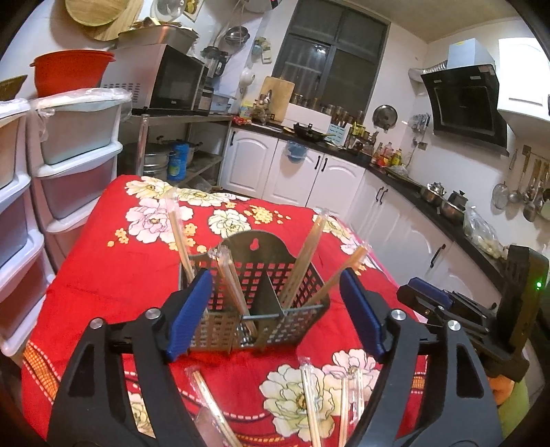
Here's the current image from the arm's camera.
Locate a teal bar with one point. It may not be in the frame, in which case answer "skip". skip
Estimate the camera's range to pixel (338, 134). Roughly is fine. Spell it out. Two thousand one hundred twelve millimetres
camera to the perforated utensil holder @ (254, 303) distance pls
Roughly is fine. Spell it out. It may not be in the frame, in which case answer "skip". Two hundred ninety-four millimetres
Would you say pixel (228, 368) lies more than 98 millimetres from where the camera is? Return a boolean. True
